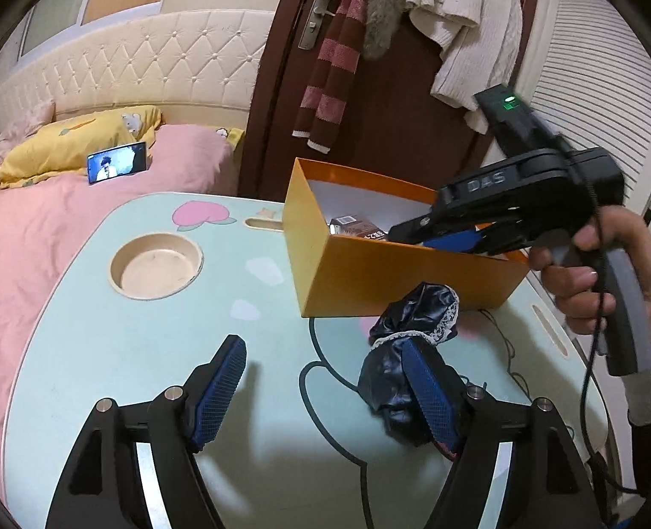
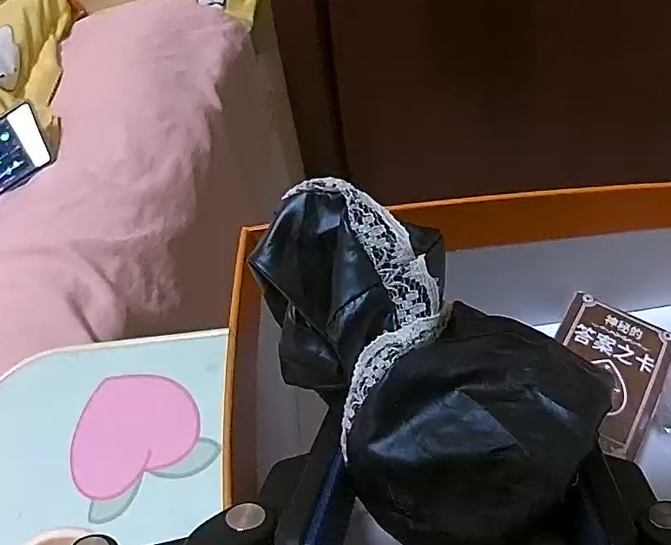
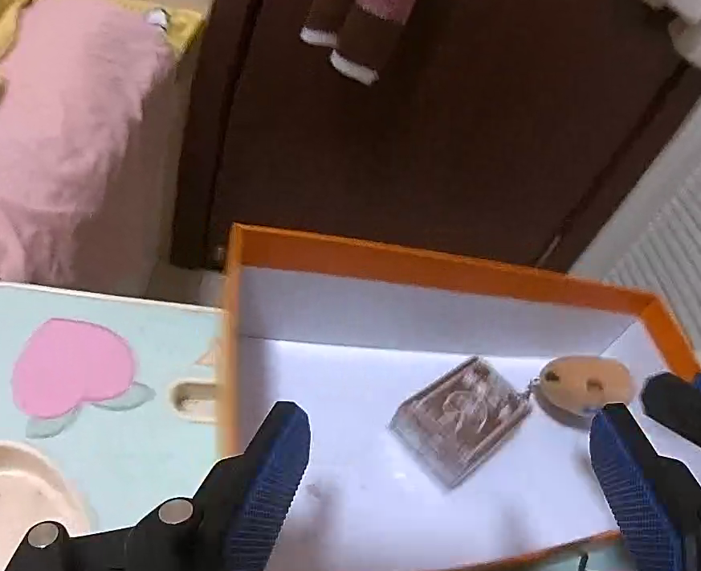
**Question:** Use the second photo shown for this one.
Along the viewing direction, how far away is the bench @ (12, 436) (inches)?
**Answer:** 7.4

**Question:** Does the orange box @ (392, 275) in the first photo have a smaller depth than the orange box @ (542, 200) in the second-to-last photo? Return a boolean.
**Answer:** false

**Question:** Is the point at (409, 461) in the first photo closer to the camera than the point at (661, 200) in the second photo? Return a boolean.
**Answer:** true

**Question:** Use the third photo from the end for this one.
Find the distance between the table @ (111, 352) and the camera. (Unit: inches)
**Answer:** 4.1

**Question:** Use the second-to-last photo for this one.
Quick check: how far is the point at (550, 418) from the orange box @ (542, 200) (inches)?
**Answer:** 3.0

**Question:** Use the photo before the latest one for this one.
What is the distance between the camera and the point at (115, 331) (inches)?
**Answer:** 14.8

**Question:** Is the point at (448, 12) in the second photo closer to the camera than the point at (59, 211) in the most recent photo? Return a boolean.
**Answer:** false

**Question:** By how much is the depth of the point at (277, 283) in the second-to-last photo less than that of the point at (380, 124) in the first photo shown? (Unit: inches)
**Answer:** 24.3

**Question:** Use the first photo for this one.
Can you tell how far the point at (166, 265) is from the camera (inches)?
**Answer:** 7.1

